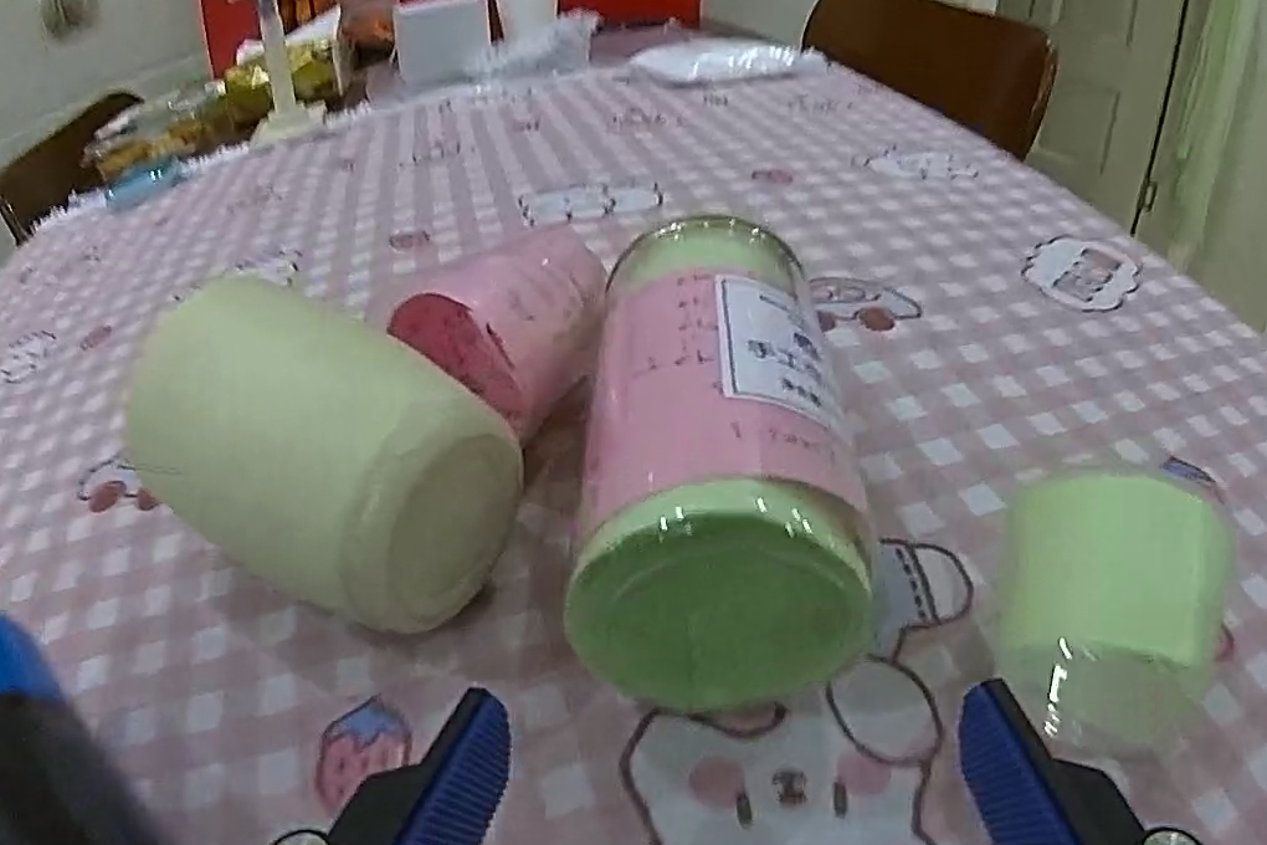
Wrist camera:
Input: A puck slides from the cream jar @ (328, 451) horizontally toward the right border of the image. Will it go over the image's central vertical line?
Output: yes
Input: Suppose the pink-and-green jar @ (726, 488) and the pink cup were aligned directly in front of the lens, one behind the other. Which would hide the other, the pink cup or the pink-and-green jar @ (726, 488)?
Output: the pink-and-green jar
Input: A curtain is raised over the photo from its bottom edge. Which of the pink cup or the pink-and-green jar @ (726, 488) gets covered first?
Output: the pink-and-green jar
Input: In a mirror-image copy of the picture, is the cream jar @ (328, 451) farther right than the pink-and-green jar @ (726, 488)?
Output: yes
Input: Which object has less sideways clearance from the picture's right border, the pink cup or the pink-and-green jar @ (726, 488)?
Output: the pink-and-green jar
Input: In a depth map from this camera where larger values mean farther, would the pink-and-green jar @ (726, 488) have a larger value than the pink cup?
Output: no
